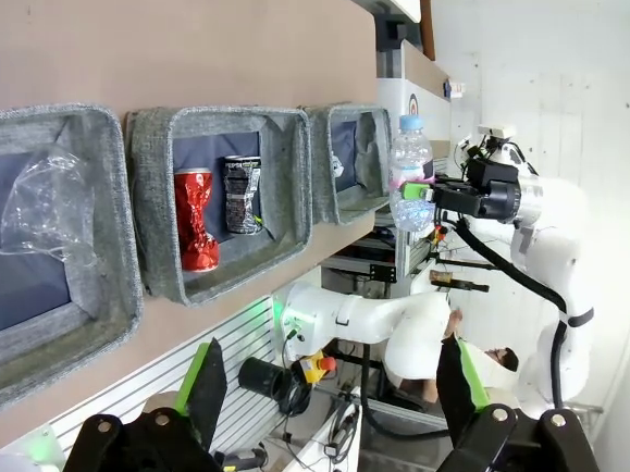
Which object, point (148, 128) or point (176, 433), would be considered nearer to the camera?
point (176, 433)

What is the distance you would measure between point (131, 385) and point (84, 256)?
348mm

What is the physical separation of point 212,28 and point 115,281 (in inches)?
14.27

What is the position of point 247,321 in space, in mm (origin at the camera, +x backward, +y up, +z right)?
(-880, -195, -154)

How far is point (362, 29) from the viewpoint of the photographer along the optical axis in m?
0.902

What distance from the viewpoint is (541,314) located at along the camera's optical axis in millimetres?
3315

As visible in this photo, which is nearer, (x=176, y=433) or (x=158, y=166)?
(x=176, y=433)

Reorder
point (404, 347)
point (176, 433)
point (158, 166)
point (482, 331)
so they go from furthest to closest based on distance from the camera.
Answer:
1. point (482, 331)
2. point (404, 347)
3. point (158, 166)
4. point (176, 433)

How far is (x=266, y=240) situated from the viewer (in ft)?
2.127

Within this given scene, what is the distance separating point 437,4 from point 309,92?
3438 mm

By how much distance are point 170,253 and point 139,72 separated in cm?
21.6

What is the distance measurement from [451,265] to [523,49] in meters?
2.172

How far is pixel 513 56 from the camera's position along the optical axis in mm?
3045

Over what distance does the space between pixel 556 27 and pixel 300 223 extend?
3630 mm

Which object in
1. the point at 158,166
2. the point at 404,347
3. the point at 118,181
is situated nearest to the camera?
the point at 118,181

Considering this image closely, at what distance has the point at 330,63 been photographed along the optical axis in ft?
2.552

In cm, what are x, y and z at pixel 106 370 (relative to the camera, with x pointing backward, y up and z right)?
(-40.6, -16.0, -25.0)

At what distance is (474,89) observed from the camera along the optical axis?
3.290 meters

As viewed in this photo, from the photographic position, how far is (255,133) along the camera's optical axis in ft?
1.943

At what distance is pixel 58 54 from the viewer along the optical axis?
12.08 inches

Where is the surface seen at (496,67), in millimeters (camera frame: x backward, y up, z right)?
(-3144, 1556, 1675)

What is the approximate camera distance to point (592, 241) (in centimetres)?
298.4

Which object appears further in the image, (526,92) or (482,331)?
(482,331)
